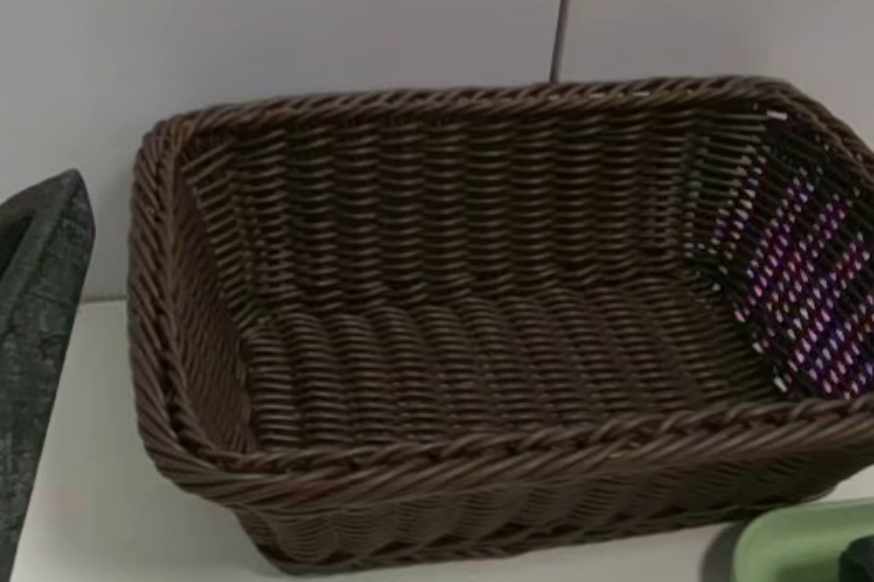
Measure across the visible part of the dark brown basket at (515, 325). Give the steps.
Physical size ≈ 18.7 cm
Edge pixels: (512, 90), (553, 543)
Size in the image = sqrt((553 - 512)^2 + (543 - 90)^2) = 455 px
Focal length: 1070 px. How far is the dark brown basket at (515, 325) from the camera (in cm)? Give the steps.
Distance = focal length * physical size / size in the image = 1070 * 18.7 / 455 = 44.0 cm
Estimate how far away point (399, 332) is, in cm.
47.6
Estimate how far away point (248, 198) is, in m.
0.46
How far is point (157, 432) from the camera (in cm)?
31.4
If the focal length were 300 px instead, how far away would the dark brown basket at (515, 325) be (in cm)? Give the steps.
Distance = focal length * physical size / size in the image = 300 * 18.7 / 455 = 12.3 cm
